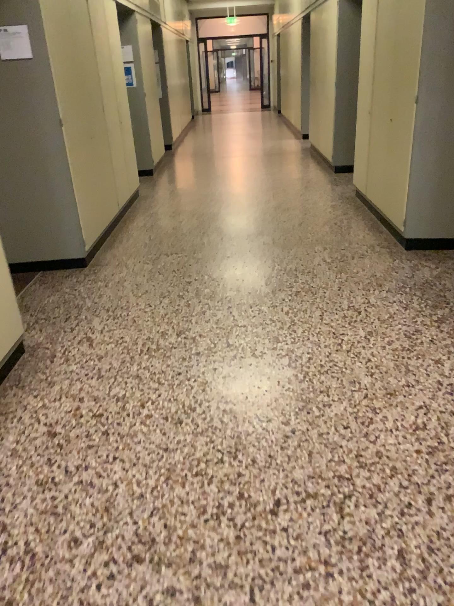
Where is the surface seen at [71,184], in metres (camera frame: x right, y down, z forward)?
(-1.20, -0.87, 3.88)

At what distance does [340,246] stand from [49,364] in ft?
8.48

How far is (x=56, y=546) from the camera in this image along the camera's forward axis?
172 centimetres

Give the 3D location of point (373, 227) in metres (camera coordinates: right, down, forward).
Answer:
(1.38, -0.64, 4.66)

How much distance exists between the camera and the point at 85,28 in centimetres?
427

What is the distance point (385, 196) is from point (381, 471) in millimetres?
3075

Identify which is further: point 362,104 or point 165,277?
point 362,104

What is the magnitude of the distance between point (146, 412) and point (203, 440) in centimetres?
36

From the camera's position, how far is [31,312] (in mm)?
3467

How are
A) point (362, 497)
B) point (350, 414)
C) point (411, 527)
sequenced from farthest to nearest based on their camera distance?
point (350, 414)
point (362, 497)
point (411, 527)

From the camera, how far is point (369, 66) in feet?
15.1

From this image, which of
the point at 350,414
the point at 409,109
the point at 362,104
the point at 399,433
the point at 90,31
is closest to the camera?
the point at 399,433

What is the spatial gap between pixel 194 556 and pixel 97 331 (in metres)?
1.78

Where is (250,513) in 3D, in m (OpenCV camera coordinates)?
(0.09, 0.78, 1.80)

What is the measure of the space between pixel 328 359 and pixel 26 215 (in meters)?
2.63

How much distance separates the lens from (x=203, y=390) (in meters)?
2.52

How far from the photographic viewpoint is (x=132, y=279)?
3.91m

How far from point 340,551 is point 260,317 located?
1723 millimetres

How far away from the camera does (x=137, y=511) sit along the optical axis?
1842 mm

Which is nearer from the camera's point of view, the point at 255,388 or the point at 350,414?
the point at 350,414

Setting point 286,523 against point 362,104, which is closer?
point 286,523

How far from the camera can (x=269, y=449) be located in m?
2.10

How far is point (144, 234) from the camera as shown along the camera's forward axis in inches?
192
